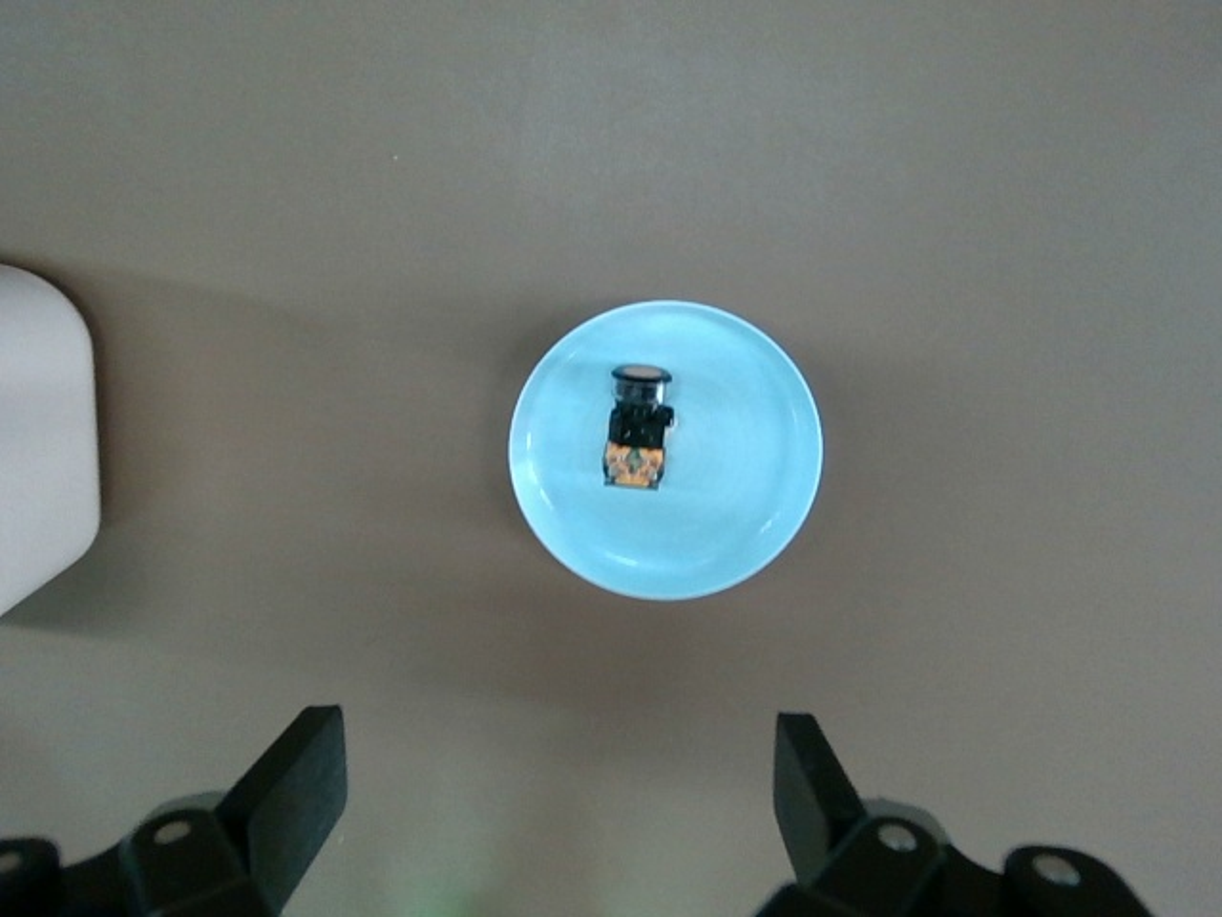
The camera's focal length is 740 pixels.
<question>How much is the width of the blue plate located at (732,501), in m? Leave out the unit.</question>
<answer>0.184</answer>
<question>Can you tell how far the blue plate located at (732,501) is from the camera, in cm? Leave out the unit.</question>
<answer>45.9</answer>
